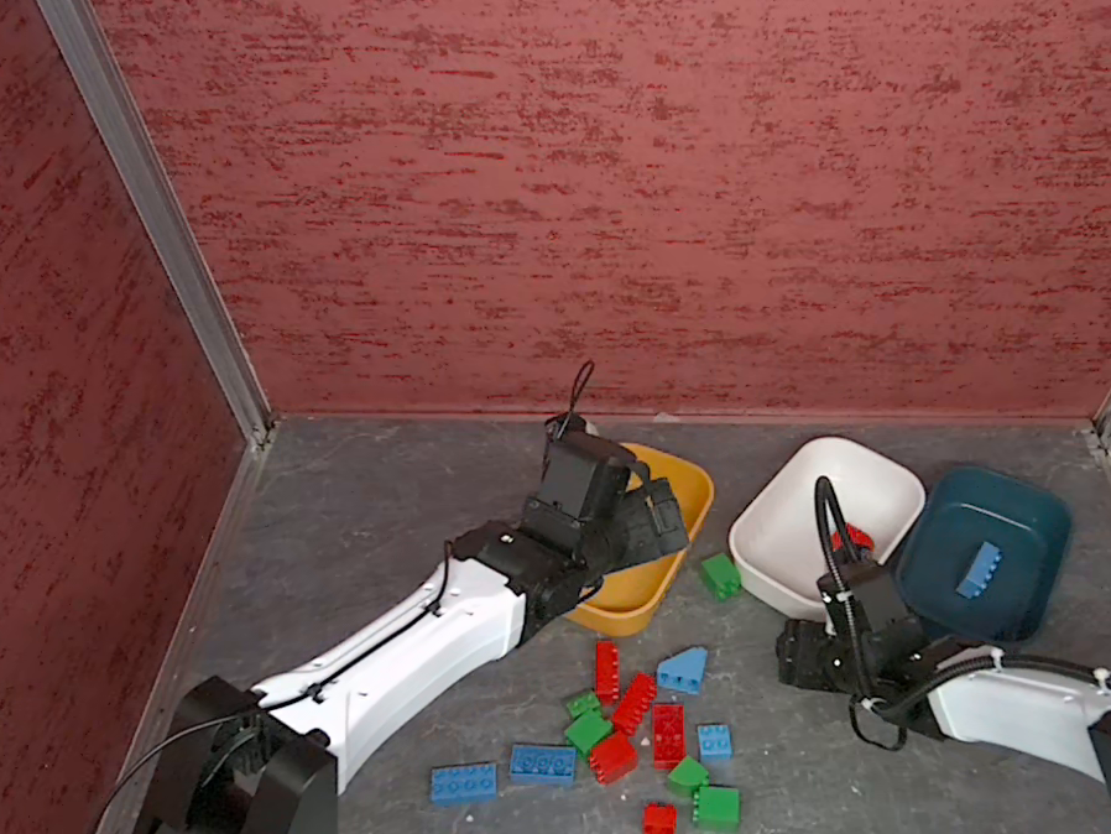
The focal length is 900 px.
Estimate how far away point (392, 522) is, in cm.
113.5
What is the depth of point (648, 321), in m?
1.138
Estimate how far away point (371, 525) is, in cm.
112.9
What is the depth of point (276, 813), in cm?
44.7
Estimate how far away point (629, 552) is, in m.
0.795
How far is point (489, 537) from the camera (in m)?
0.644
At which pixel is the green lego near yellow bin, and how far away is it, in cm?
(720, 574), 105.1 cm
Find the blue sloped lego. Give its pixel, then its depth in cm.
(686, 672), 97.0 cm
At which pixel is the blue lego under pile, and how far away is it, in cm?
(533, 764), 91.2 cm
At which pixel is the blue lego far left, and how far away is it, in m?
(450, 783), 0.901 m
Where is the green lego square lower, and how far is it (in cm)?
(713, 808), 87.2 cm
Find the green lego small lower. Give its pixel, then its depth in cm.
(688, 776), 89.6 cm
